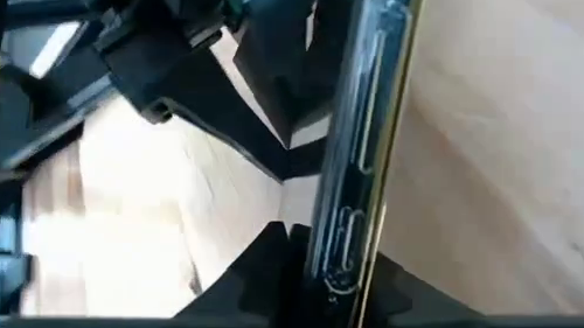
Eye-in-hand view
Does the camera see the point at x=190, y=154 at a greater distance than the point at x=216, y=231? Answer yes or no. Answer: yes
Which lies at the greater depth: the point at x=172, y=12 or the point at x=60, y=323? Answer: the point at x=172, y=12
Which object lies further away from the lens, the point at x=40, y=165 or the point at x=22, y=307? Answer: the point at x=40, y=165
